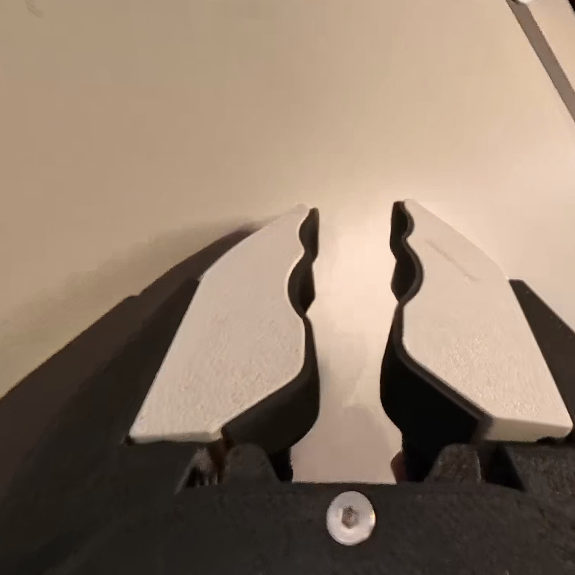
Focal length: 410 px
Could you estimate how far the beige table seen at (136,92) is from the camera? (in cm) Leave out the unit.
13.8
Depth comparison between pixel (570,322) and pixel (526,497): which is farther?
pixel (570,322)
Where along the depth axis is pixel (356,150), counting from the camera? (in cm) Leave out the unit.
18.1
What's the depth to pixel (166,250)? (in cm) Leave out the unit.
13.5
